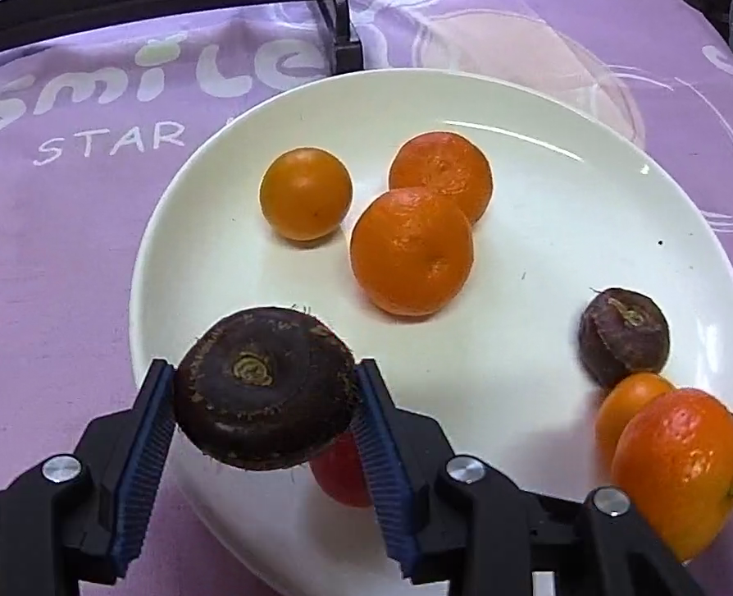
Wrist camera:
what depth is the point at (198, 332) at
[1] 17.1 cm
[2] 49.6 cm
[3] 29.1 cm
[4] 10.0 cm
[1] 17.1 cm
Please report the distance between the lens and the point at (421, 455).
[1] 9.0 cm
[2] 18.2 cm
[1] 9.0 cm
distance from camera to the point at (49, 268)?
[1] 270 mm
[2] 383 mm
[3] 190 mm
[3] 190 mm
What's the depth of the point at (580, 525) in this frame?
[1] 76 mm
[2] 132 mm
[1] 76 mm
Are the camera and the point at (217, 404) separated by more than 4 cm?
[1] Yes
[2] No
[1] Yes
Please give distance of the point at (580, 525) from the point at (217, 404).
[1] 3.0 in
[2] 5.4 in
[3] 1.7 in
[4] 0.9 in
[1] 3.0 in
